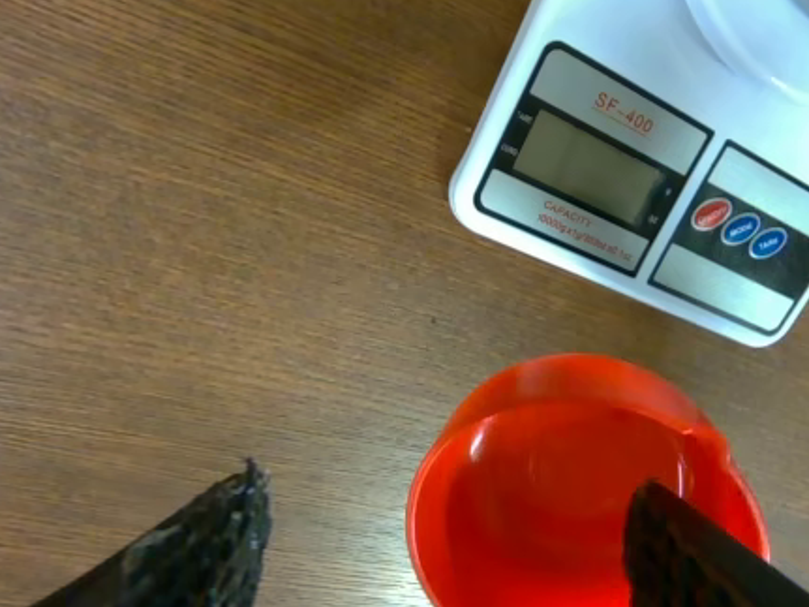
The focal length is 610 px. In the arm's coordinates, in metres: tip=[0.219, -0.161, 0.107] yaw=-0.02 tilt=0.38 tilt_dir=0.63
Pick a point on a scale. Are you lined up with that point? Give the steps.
Scale: pixel (691, 128)
Where the gripper would land: (346, 318)
Gap right in the image ≈ 0.113 m
Gap up in the image ≈ 0.063 m
Image right, in the arm's axes = (cos(yaw), sin(yaw)) = (cos(-0.02), sin(-0.02)) = (1.000, -0.020)
Image up, in the arm's axes = (-sin(yaw), cos(yaw)) = (0.020, 1.000)
Move = gap right × image right + gap up × image up = 0.113 × (1.000, -0.020) + 0.063 × (0.020, 1.000) = (0.114, 0.061) m
Target = tip + move = (0.219, -0.161) + (0.114, 0.061) = (0.333, -0.100) m
Length of the move = √(0.114² + 0.061²) = 0.129 m
Lined up (within 0.02 m)? 0.129 ≥ 0.02, so no
